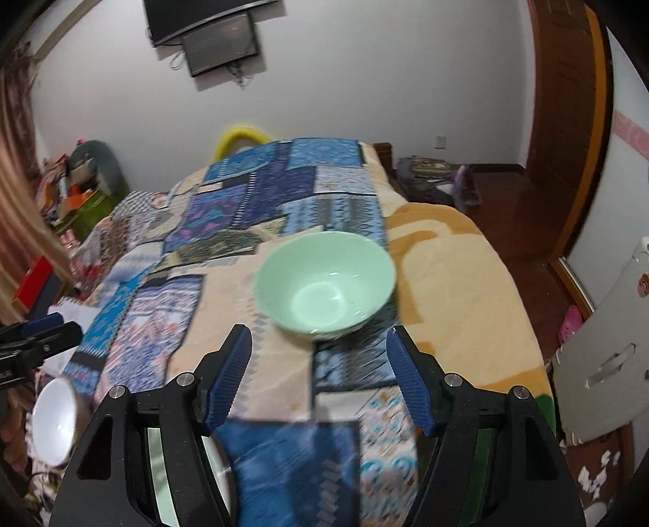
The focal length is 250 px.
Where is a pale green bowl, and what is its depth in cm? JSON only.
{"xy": [326, 283], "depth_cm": 29.2}
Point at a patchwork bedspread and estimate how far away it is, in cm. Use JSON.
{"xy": [283, 190], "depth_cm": 52.0}
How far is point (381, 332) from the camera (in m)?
0.23
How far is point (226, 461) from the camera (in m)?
0.16
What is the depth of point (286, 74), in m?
1.02
